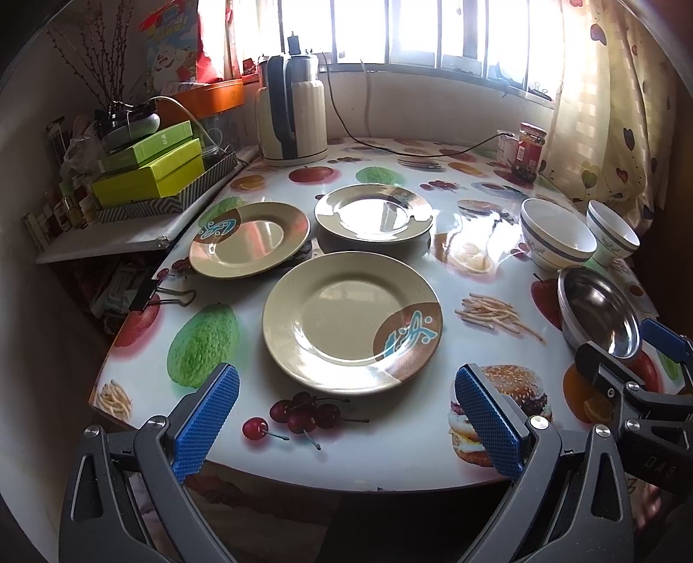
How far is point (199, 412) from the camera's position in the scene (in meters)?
0.073

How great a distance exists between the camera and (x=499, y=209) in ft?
1.192

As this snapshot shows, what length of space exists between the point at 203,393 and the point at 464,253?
0.288 meters

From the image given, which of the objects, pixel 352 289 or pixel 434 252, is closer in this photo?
pixel 352 289

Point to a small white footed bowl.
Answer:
(612,232)

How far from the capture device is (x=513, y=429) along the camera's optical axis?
61 mm

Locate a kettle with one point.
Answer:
[293,113]

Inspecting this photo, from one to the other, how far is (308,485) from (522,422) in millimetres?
134

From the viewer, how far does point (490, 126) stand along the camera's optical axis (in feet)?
1.902

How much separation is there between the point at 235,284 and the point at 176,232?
21.9cm

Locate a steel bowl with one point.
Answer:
(600, 314)

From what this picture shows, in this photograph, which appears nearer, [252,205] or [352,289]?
[352,289]

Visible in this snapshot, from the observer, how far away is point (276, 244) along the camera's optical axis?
294 mm

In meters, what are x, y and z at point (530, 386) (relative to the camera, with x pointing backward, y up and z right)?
(-0.169, -0.078, 0.152)

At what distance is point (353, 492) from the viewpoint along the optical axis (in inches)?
5.19

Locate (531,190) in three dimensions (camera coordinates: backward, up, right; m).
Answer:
(-0.435, 0.212, 0.398)

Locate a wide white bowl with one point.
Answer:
(557,236)

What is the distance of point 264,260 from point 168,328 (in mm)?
124

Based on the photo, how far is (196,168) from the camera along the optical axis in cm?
44.9

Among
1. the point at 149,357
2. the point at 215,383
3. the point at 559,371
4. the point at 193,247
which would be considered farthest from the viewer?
the point at 193,247

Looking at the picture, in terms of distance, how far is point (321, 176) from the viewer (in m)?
0.440
